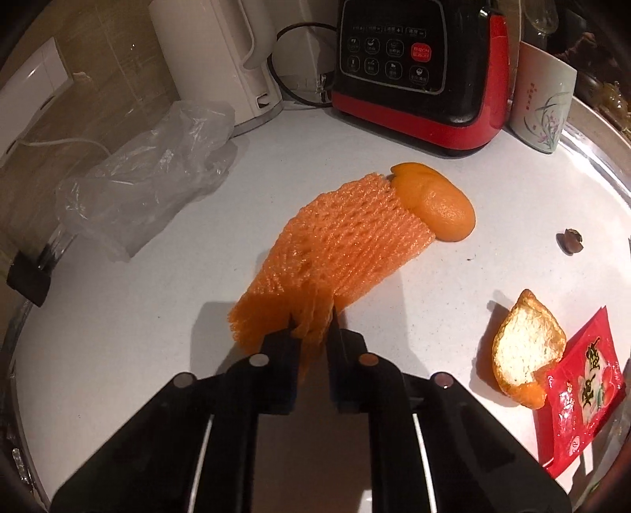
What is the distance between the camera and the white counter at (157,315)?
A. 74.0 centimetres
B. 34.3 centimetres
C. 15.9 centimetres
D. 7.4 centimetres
C.

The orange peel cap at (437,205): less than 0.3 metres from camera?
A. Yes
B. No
A.

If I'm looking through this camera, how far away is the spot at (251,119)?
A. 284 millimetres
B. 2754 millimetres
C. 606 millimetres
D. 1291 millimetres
A.

